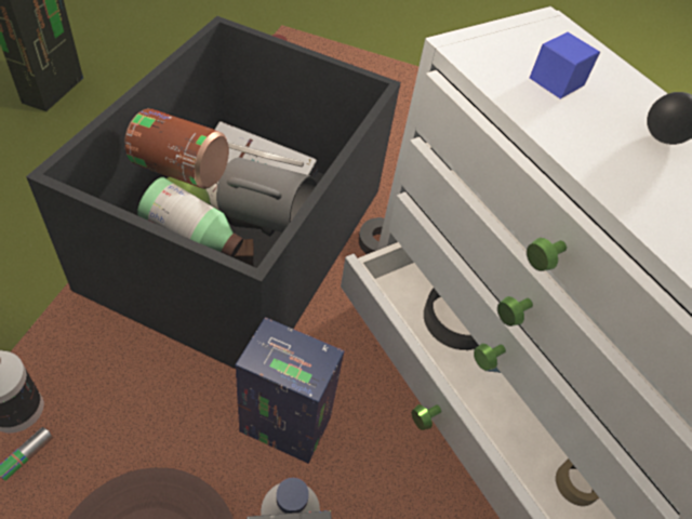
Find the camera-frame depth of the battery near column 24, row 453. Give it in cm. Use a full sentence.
The distance from the camera to the battery near column 24, row 453 is 72.0 centimetres.
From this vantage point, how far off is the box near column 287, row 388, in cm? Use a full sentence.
Looking through the camera, the box near column 287, row 388 is about 64.1 centimetres away.
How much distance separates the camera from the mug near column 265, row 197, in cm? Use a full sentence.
The depth at the mug near column 265, row 197 is 80.0 centimetres.
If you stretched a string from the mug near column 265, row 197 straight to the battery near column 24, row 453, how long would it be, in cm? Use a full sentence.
The mug near column 265, row 197 and the battery near column 24, row 453 sit about 40.7 centimetres from each other.
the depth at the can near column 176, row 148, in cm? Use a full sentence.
The can near column 176, row 148 has a depth from the camera of 76.1 centimetres.
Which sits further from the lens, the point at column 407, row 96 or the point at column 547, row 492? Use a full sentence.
Comparing how far the point at column 547, row 492 and the point at column 407, row 96 are from the camera, the farther is the point at column 407, row 96.
